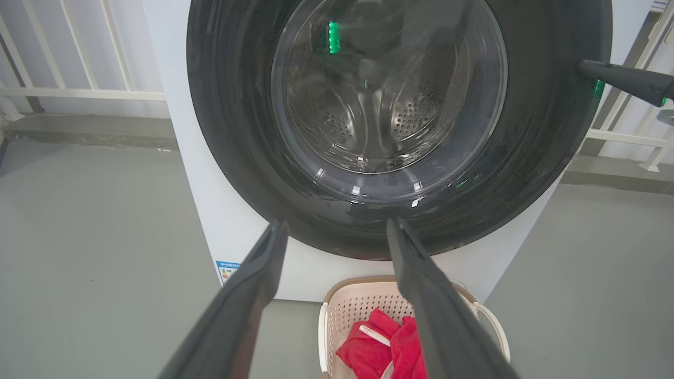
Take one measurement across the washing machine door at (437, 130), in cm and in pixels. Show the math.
True span ~ 46.4 cm
Edges: (201, 130), (587, 130)
Span in pixels = 587 - 201 = 386 px
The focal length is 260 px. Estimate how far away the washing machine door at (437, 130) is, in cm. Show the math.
Distance = focal length * true span / span in pixels = 260 * 46.4 / 386 = 31.3 cm
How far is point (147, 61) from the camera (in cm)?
96.4
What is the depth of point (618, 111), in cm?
116.7
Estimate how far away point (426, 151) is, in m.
0.385
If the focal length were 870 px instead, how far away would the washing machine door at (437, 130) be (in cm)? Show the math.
Distance = focal length * true span / span in pixels = 870 * 46.4 / 386 = 104.6 cm
